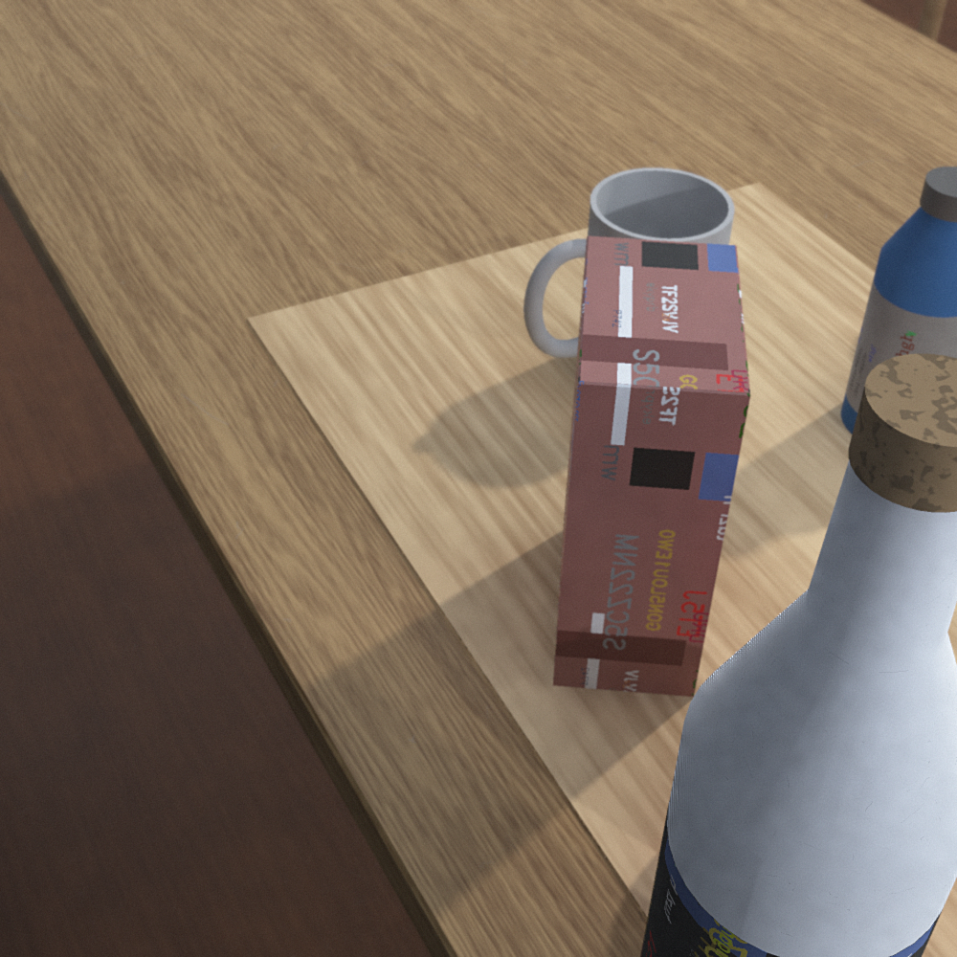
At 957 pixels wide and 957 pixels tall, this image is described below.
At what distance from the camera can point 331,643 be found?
623mm

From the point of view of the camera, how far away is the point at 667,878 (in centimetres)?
37.6

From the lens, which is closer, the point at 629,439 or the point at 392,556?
the point at 629,439

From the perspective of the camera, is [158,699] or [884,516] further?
[158,699]

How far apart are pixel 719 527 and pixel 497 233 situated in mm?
404

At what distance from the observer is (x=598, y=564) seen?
1.812ft

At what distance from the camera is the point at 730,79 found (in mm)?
1060

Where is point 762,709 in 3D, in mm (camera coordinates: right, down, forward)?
(67, 54, 323)

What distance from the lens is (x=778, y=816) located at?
322mm

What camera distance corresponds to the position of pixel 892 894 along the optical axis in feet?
1.066

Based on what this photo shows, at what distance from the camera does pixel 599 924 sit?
1.707 ft

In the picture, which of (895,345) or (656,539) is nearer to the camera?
(656,539)

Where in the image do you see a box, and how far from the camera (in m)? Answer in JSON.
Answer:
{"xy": [649, 461], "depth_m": 0.514}

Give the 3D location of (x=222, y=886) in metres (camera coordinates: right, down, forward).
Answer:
(-0.266, 0.424, 1.431)

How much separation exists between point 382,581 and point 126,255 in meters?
0.330

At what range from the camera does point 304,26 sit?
1119 mm

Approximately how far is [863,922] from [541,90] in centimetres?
81.6

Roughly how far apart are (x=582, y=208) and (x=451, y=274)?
12.0 cm
